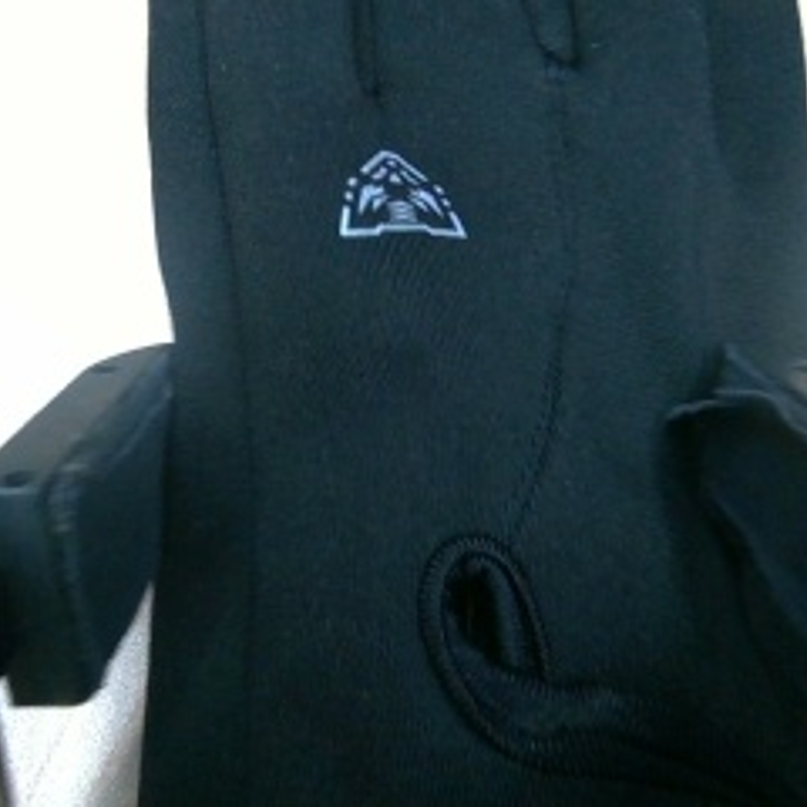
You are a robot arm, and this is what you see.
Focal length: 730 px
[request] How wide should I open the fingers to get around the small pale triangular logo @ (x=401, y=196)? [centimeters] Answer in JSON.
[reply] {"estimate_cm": 1.4}
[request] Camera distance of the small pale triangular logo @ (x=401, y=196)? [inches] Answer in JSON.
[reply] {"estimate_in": 4.0}
